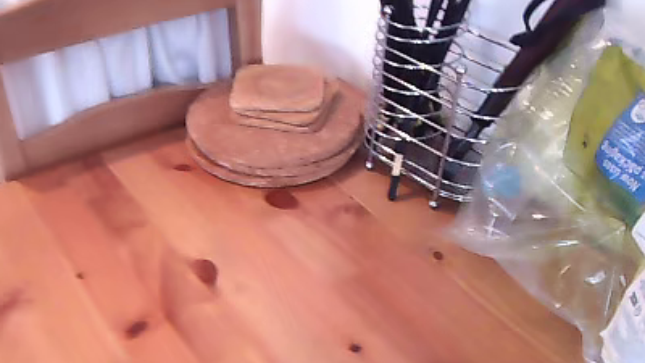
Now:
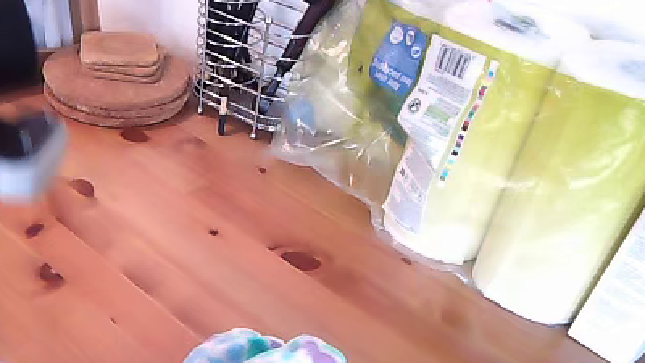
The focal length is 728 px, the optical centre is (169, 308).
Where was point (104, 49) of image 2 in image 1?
[259, 89]
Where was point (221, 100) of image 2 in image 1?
[396, 157]
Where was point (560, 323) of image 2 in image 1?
out of view
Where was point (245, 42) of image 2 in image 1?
[431, 90]
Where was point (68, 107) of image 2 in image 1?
[209, 161]
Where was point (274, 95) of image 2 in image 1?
[464, 159]
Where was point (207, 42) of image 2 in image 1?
[382, 87]
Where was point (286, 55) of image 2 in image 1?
[482, 112]
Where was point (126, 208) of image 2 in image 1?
[250, 306]
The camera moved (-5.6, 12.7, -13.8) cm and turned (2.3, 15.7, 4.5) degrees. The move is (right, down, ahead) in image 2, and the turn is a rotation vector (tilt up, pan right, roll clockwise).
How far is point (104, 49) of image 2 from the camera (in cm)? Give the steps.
Same point in image 1: (259, 89)
Lens distortion: small
Corrected for the turn = (259, 89) rotated by (-2.3, -15.7, -4.5) degrees = (42, 121)
Parallax in y = 121 - 49 = 72 px
Pixels from centre = 121 - 308 = -187 px
Depth = (focal length · move down - pixels from centre · move ahead) / parallax = (728 · 12.7 - (-187) · (-13.8)) / 72 = (9245.6 - 2580.6) / 72 = 6665 / 72 = 92.6 cm
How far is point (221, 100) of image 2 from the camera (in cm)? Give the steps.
Same point in image 1: (396, 157)
Lens distortion: small
Corrected for the turn = (396, 157) rotated by (-2.3, -15.7, -4.5) degrees = (178, 184)
Parallax in y = 184 - 100 = 84 px
Pixels from centre = 184 - 308 = -124 px
Depth = (focal length · move down - pixels from centre · move ahead) / parallax = (728 · 12.7 - (-124) · (-13.8)) / 84 = (9245.6 - 1711.2) / 84 = 7534.4 / 84 = 89.7 cm
